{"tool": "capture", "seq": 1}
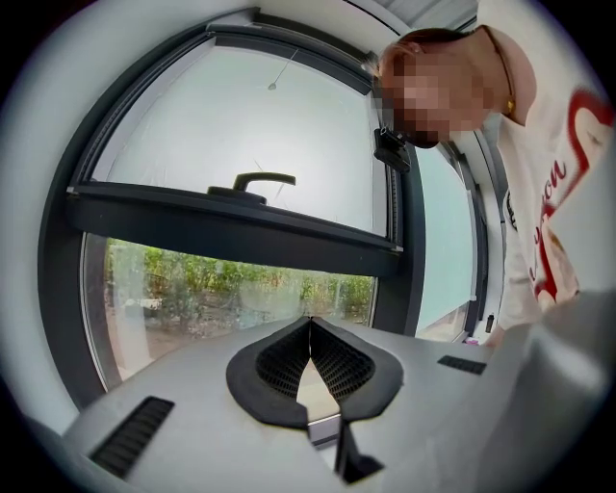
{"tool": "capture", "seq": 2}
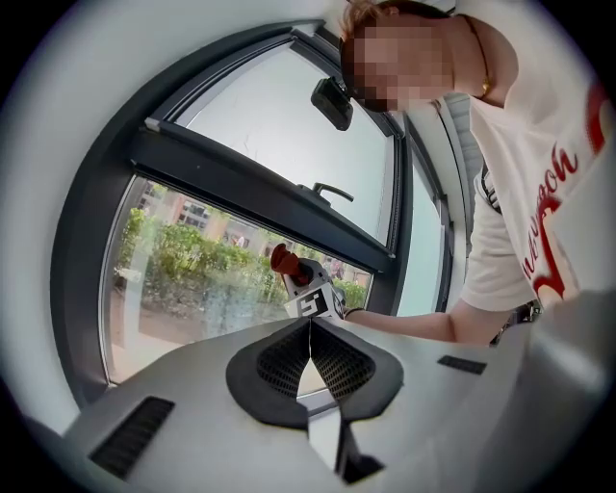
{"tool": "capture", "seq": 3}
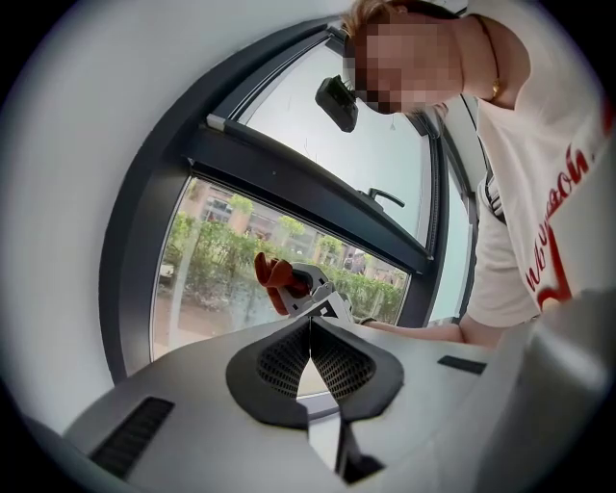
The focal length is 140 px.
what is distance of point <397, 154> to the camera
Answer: 52 centimeters
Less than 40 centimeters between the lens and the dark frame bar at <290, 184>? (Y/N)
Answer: Y
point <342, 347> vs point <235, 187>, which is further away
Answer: point <235, 187>
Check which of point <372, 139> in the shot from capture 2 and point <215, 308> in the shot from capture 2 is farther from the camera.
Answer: point <372, 139> in the shot from capture 2
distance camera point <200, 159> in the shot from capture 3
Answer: 19 centimeters
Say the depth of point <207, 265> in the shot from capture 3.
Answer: 34 centimeters
